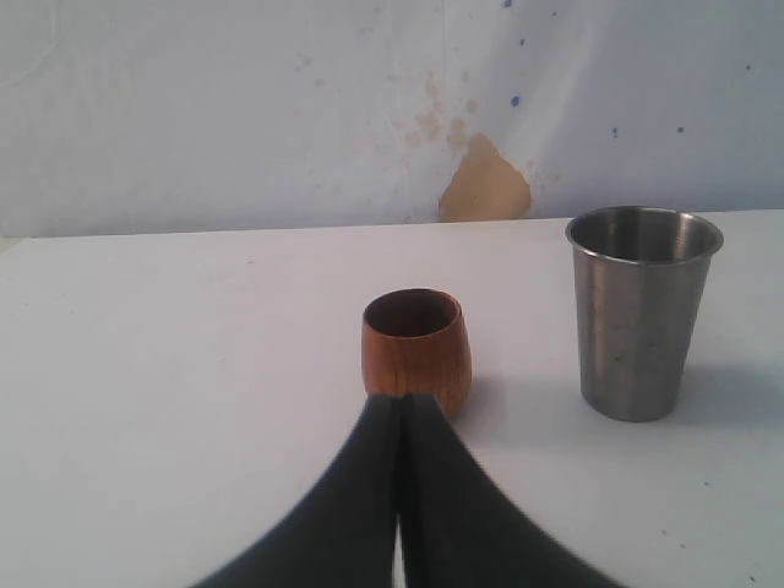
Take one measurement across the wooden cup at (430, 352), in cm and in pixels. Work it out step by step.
Real size ~ 7.3 cm
Edges: (361, 352), (469, 352)
Size in the image = 469 - 361 = 108 px
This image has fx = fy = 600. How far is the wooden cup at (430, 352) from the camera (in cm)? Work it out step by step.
Distance from the camera = focal length * real size / size in the image = 600 * 7.3 / 108 = 40.6 cm
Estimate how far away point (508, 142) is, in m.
0.738
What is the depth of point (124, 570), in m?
0.330
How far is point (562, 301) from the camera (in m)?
0.556
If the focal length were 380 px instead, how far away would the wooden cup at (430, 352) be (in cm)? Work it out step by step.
Distance from the camera = focal length * real size / size in the image = 380 * 7.3 / 108 = 25.7 cm
